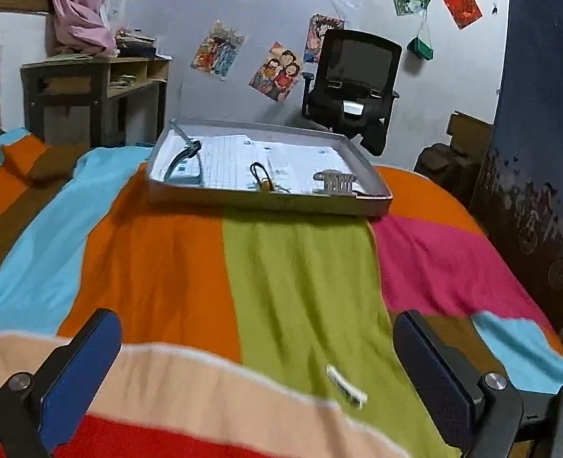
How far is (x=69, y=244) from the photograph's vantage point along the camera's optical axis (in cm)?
38.7

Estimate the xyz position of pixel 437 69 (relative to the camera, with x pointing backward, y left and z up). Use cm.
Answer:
(-215.7, -126.3, 123.7)

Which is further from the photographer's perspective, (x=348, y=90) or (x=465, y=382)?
(x=348, y=90)

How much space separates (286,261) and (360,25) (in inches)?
87.79

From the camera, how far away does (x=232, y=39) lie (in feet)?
6.384

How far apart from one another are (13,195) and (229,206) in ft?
1.909

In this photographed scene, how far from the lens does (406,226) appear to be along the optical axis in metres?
0.489

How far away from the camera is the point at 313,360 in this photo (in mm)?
323

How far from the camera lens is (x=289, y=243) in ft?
1.380

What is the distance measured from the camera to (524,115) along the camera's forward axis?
0.961 metres

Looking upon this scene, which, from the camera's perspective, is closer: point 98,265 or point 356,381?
point 356,381

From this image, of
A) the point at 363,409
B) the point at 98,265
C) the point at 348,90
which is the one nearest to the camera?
the point at 363,409

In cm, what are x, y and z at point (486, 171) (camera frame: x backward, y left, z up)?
(-123.0, -91.6, 24.5)

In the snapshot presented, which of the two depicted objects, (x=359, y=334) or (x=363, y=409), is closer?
(x=363, y=409)

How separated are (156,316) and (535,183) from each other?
1247 mm

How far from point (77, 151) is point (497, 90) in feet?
10.112

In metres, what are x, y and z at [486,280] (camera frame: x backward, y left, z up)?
(-0.464, -0.342, -0.088)

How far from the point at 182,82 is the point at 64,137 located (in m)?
1.116

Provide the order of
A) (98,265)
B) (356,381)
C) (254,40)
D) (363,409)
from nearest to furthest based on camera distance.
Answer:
1. (363,409)
2. (356,381)
3. (98,265)
4. (254,40)

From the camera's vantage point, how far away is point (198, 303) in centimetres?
32.6

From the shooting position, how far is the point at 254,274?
1.233 ft

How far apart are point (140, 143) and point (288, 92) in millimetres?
1138

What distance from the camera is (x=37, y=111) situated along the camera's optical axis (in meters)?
0.951
